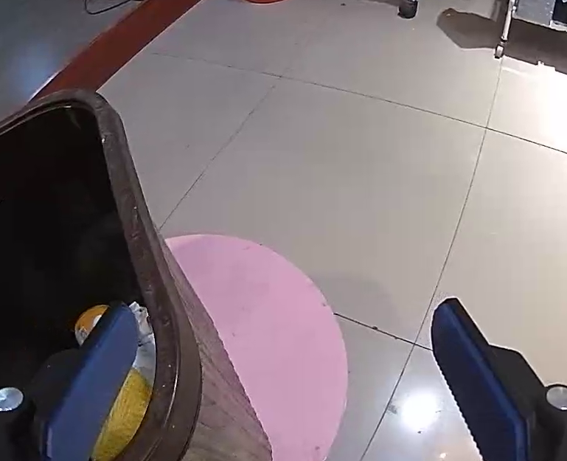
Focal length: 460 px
(1) Give the pixel coordinates of the bin.
Solution: 166,376
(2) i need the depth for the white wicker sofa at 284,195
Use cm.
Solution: White wicker sofa not found.
(3) I want to know how far the surface at 256,313 is from the camera. Use cm.
Solution: 51.5 centimetres.
